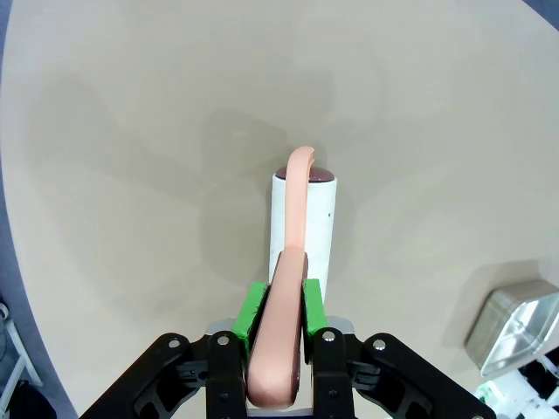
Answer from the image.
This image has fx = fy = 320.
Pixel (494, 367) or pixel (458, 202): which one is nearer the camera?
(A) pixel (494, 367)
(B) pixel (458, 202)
B
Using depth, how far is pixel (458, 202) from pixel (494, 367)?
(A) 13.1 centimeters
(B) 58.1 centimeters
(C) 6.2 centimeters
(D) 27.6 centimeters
D
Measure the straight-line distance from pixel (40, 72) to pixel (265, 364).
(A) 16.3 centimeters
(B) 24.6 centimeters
B
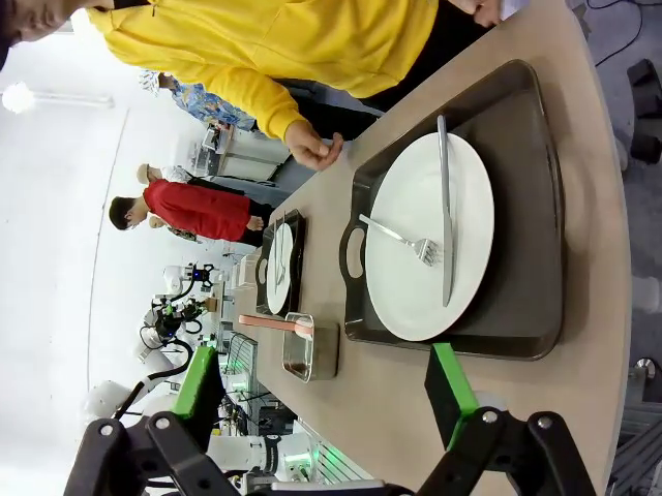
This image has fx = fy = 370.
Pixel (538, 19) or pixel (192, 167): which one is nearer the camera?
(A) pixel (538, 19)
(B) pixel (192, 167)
A
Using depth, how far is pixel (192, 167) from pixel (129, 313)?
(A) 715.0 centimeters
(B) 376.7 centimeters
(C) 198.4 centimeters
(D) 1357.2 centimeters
C
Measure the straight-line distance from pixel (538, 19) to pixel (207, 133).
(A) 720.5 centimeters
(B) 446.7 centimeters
B
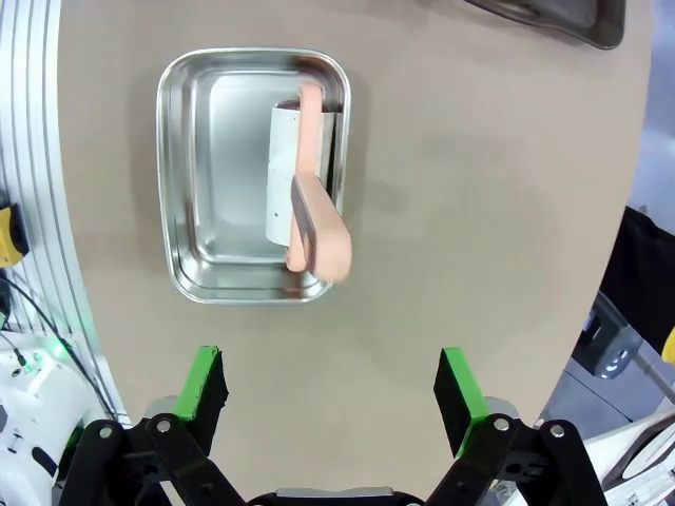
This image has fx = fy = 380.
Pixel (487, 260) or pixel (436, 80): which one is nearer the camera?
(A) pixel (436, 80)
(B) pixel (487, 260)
A
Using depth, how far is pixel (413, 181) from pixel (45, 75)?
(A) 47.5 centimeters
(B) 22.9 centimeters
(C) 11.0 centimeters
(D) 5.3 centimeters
A
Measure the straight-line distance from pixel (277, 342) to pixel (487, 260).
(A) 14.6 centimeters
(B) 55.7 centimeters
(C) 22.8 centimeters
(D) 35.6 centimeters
C
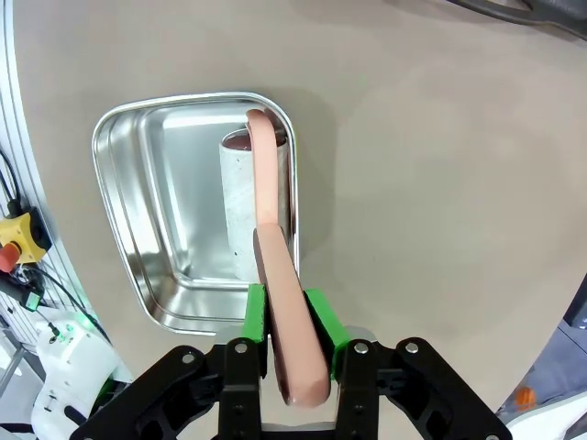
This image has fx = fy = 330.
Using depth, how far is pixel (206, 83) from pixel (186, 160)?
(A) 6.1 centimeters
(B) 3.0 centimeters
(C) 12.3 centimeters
A
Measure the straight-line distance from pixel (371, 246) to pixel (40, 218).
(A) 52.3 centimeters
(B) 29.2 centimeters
A
